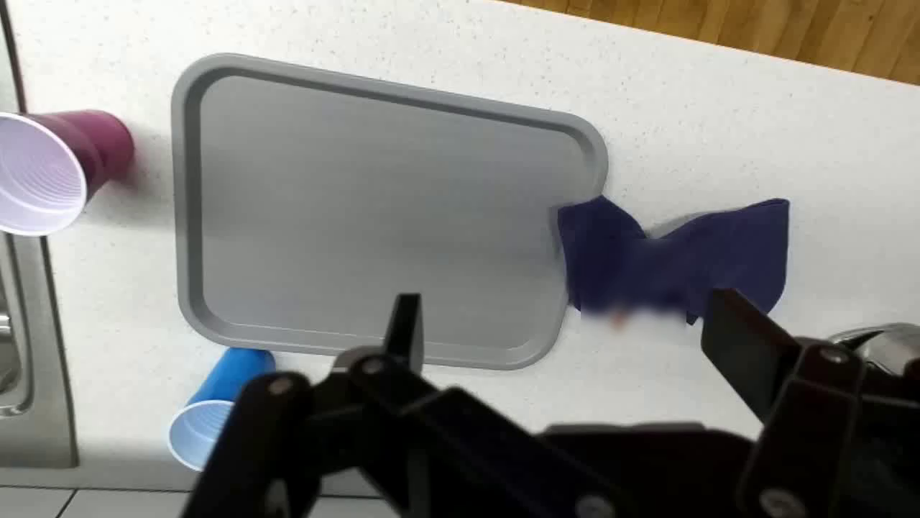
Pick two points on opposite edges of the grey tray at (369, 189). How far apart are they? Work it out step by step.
True size ≈ 40.0 cm
Edge pixels: (175, 189), (562, 259)
Apparent size = √((562 - 175)² + (259 - 189)²) = 393 px
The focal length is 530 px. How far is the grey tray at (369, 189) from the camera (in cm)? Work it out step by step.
Distance from the camera = focal length × true size / apparent size = 530 × 40.0 / 393 = 53.9 cm
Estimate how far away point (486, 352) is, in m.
0.631
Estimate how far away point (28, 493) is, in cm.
65.4
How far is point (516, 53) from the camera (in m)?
0.491
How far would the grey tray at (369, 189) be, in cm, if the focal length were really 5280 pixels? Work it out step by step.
Distance from the camera = focal length × true size / apparent size = 5280 × 40.0 / 393 = 537.4 cm
